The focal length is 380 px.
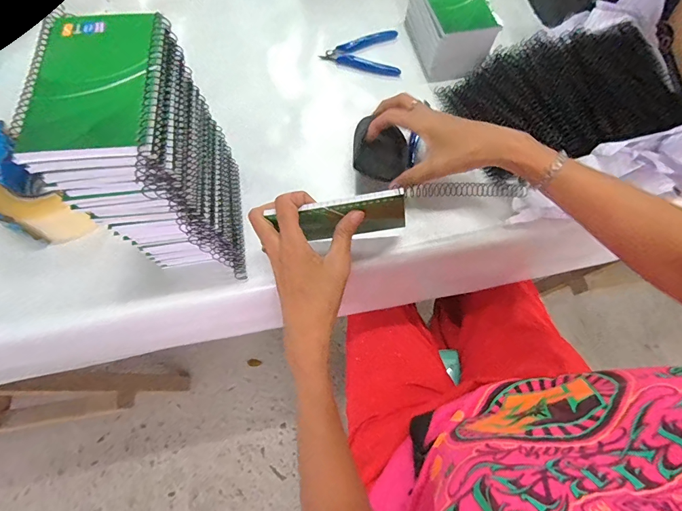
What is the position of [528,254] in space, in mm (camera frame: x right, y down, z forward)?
(242, -2, 484)

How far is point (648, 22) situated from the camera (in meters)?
0.48

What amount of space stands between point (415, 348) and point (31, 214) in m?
0.51

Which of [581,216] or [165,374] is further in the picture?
[165,374]

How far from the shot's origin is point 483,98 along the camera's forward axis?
47.8 centimetres

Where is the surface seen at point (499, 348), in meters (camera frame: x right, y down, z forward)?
(0.228, 0.133, 0.540)

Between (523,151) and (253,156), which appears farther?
(253,156)

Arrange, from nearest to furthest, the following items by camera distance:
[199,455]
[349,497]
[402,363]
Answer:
[349,497]
[402,363]
[199,455]

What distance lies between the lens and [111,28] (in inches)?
11.46

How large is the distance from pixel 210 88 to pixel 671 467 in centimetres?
59.9

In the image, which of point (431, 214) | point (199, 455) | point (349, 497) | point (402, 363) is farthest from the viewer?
point (199, 455)

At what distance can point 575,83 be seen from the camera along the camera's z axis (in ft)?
1.49

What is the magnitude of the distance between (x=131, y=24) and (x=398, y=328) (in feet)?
1.61

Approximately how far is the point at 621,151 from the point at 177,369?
3.592ft

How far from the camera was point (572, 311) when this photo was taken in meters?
1.14

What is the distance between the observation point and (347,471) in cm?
32.3

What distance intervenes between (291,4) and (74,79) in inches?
17.05

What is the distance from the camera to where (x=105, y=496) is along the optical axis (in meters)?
0.97

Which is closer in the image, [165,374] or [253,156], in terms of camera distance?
[253,156]

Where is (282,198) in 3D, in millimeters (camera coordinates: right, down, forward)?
(-52, -51, 345)

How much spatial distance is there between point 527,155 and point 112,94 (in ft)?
1.16

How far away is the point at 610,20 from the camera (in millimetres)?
476

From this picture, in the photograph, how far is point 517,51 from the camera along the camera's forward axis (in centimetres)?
46.7
